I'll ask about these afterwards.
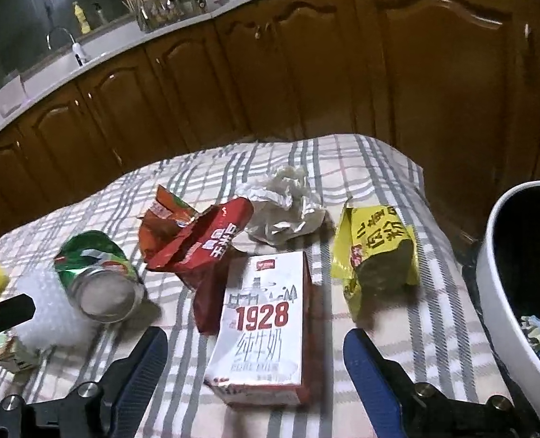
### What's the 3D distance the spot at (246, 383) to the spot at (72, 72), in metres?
1.449

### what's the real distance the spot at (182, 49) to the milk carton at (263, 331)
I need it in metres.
1.443

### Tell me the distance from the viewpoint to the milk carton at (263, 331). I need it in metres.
0.136

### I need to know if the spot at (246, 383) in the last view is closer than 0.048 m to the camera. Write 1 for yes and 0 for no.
0

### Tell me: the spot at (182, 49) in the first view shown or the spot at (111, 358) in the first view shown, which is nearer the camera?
spot at (111, 358) in the first view shown

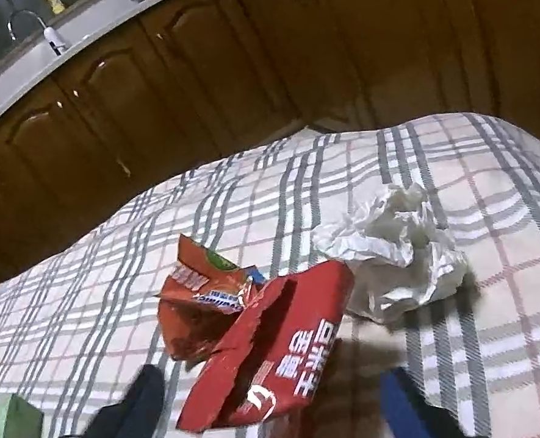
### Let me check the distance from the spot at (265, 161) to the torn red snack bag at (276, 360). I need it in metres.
0.362

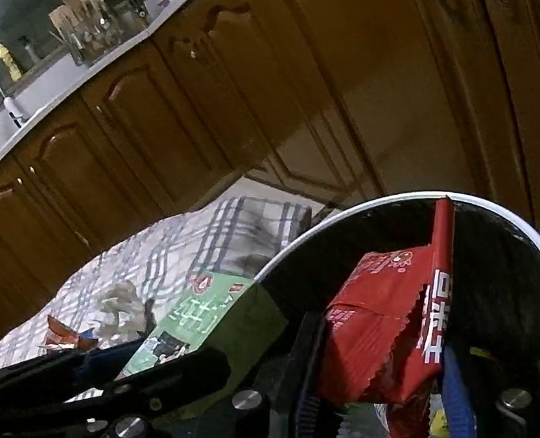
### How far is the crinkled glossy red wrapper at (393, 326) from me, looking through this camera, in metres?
0.111

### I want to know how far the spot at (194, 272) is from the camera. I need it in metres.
0.351

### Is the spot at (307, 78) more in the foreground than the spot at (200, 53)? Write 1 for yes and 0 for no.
1

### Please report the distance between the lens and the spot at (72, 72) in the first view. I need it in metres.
0.987

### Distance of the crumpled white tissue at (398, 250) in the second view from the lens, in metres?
0.146

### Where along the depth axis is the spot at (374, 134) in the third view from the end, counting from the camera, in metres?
0.778

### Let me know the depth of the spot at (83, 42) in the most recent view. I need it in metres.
1.637

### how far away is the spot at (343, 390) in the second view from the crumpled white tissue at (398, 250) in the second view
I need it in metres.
0.063

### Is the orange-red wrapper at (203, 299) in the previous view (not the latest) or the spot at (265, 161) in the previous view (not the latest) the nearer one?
orange-red wrapper at (203, 299) in the previous view (not the latest)

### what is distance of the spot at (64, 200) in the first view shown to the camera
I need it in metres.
1.213

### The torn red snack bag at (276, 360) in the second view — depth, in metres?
0.111

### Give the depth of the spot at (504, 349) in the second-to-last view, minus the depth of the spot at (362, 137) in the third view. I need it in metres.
-0.663

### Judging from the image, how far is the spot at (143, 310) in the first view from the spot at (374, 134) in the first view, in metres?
0.766

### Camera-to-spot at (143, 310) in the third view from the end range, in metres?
0.205

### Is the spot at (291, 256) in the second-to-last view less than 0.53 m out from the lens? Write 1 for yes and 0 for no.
1

